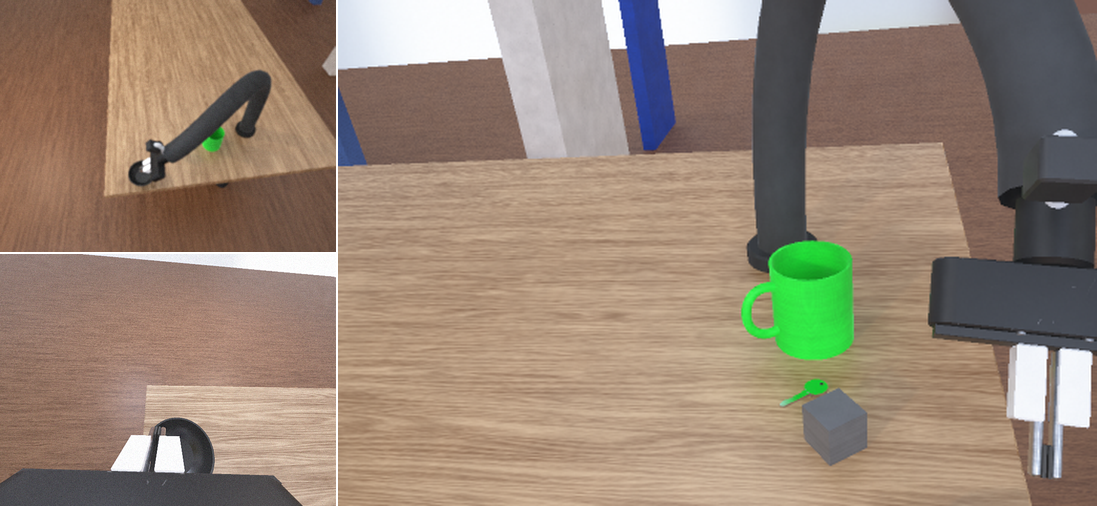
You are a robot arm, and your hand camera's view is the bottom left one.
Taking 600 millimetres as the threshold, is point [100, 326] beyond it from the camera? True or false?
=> true
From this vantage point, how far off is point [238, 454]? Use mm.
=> 259 millimetres
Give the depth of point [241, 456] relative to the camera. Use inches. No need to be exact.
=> 10 inches
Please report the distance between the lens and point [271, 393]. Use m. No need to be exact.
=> 0.35 metres
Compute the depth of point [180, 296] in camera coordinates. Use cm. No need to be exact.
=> 218 centimetres
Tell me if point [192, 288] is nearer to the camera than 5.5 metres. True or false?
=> true
